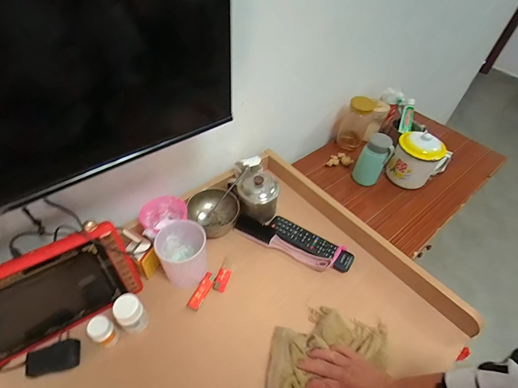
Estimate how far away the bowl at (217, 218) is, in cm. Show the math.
Opposite edges: (187, 212), (239, 212)
True size across the view ≈ 12.0 cm
Size in the image = 239 − 187 = 52 px
Focal length ≈ 300 px
Depth = focal length × true size / size in the image = 300 × 12.0 / 52 = 69.2 cm
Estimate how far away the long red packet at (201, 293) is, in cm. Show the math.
Opposite edges: (212, 274), (189, 308)
True size across the view ≈ 8.0 cm
Size in the image = √((212 − 189)² + (308 − 274)²) = 41 px
Depth = focal length × true size / size in the image = 300 × 8.0 / 41 = 58.5 cm
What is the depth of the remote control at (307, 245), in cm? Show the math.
Opposite edges: (270, 221), (351, 266)
True size across the view ≈ 20.5 cm
Size in the image = √((351 − 270)² + (266 − 221)²) = 93 px
Depth = focal length × true size / size in the image = 300 × 20.5 / 93 = 66.1 cm
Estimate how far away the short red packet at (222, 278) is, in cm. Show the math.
Opposite edges: (228, 268), (218, 291)
True size across the view ≈ 5.2 cm
Size in the image = √((228 − 218)² + (291 − 268)²) = 25 px
Depth = focal length × true size / size in the image = 300 × 5.2 / 25 = 62.4 cm
